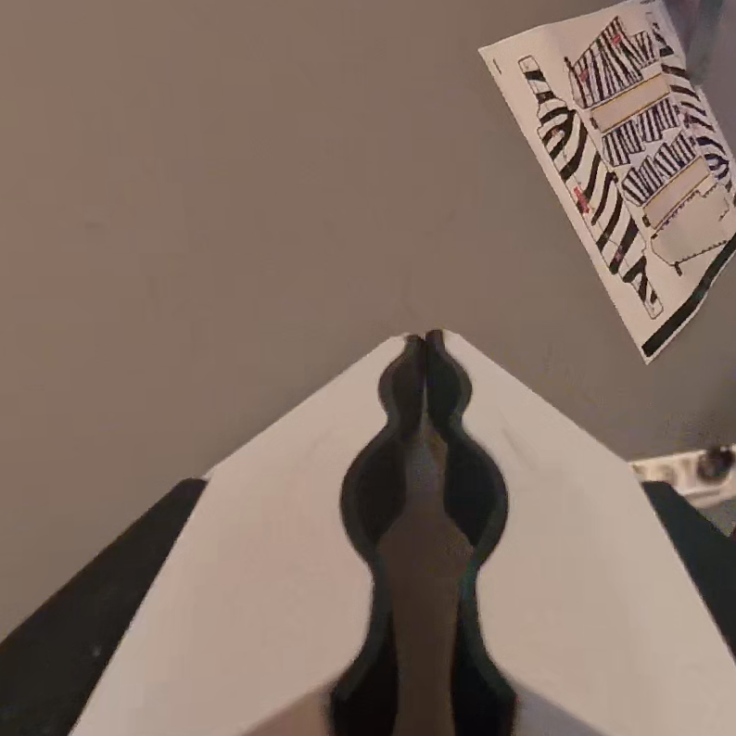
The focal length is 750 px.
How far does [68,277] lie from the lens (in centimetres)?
12.5

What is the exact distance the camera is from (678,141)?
28.5 centimetres

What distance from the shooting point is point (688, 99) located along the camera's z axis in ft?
0.987

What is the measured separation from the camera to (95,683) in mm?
71

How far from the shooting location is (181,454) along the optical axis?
0.127 m

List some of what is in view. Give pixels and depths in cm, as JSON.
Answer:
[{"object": "zebra-striped sticker sheet", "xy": [627, 176], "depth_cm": 24.4}]

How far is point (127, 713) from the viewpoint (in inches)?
2.67
